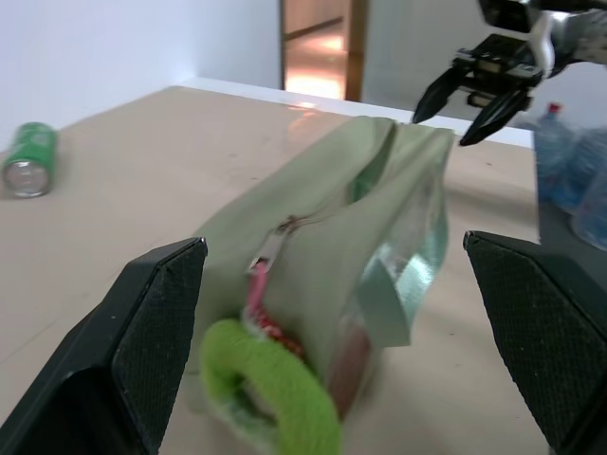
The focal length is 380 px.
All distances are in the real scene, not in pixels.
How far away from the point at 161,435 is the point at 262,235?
103 millimetres

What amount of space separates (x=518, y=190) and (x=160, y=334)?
53.8 cm

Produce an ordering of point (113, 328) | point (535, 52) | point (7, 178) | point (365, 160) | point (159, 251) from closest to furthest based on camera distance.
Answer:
1. point (113, 328)
2. point (159, 251)
3. point (365, 160)
4. point (535, 52)
5. point (7, 178)

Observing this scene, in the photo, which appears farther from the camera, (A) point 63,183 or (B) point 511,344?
(A) point 63,183

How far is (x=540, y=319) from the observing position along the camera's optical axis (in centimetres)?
7.1

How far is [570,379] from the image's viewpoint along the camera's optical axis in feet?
0.207

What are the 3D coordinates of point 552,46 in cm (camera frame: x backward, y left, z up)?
(-32.1, -21.4, 15.7)

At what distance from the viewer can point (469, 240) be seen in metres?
0.103

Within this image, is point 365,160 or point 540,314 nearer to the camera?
point 540,314

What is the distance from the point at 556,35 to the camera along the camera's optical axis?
319 mm

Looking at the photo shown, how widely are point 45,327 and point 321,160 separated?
0.277m

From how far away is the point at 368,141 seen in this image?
0.863 ft

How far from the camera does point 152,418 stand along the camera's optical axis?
0.067m

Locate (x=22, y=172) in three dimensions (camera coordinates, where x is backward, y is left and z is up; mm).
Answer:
(-463, 357, 68)

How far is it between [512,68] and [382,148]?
165 mm

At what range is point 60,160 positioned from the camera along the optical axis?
56.5 centimetres

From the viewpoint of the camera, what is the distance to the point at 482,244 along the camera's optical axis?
9.4 cm

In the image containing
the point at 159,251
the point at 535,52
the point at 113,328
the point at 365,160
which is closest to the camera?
the point at 113,328

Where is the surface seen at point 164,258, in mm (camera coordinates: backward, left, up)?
(-81, 31, -7)

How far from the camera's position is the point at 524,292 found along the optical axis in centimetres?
7.6

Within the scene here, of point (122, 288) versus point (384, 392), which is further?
point (384, 392)

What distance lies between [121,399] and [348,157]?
0.692 ft

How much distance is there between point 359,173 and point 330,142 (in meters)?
0.035
